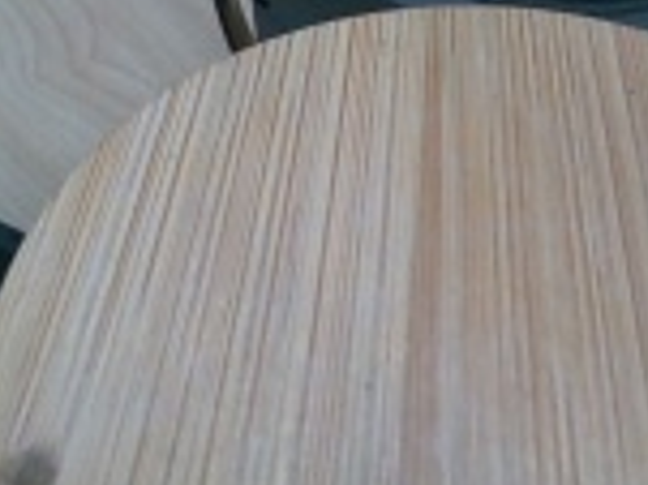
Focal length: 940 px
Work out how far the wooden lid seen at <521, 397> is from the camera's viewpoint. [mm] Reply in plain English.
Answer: The range from the camera to the wooden lid seen at <521, 397> is 68 millimetres.
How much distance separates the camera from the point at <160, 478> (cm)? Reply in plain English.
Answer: From where the picture was taken, the point at <160, 478> is about 6.5 centimetres away.
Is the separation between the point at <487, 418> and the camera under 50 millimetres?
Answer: No.
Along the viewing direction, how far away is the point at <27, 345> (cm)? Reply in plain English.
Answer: The estimated depth of the point at <27, 345> from the camera is 7.4 centimetres.
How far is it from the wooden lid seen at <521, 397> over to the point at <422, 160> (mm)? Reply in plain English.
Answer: Taking depth into account, the wooden lid seen at <521, 397> and the point at <422, 160> are 26 millimetres apart.
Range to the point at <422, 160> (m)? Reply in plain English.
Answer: From the lens, the point at <422, 160> is about 0.085 metres away.
